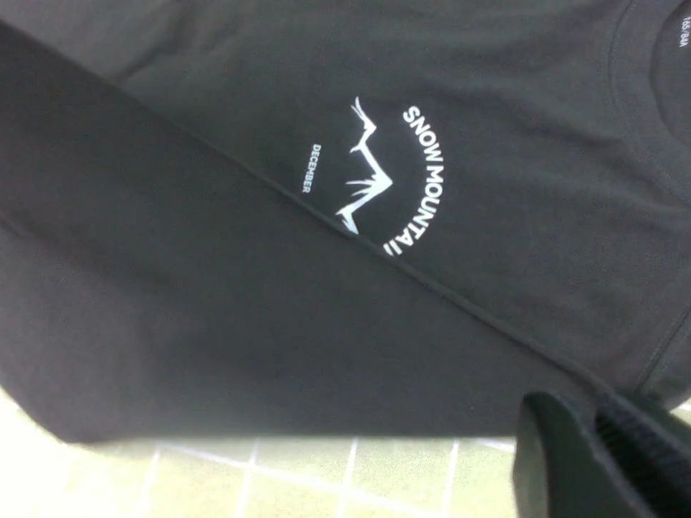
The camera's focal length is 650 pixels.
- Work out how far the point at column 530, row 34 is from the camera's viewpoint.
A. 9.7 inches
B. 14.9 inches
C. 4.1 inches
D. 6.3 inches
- B
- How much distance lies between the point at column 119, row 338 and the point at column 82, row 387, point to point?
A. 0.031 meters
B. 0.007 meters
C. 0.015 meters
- A
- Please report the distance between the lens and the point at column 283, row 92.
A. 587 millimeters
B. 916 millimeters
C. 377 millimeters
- C
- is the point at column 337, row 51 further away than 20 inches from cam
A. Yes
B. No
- B
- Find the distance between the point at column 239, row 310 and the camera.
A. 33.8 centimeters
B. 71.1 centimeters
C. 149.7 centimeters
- A
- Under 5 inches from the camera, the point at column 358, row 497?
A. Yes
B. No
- B
